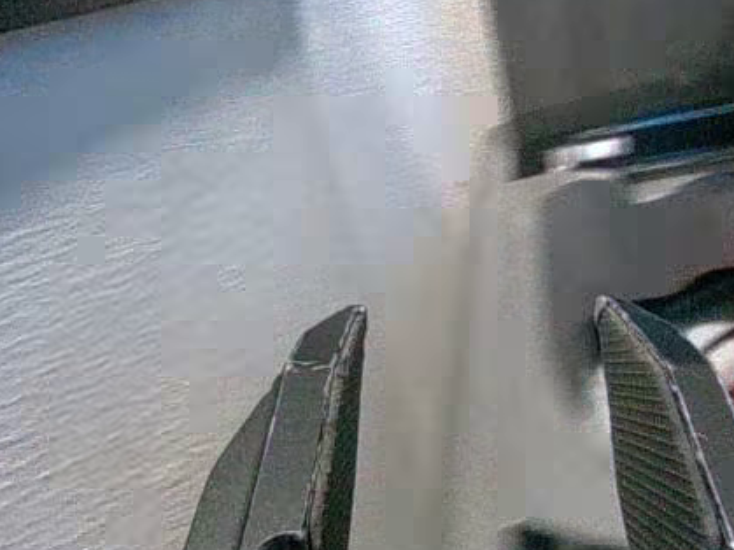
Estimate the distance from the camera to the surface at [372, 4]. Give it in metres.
About 0.652 m

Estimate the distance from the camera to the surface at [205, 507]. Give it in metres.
About 0.075 m

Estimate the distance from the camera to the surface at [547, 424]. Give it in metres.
About 0.258 m

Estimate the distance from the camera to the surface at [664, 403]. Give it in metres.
About 0.083 m

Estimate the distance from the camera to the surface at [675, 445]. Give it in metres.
About 0.078 m

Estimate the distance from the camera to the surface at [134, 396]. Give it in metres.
About 0.337 m

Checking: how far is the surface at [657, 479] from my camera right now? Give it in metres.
About 0.084 m

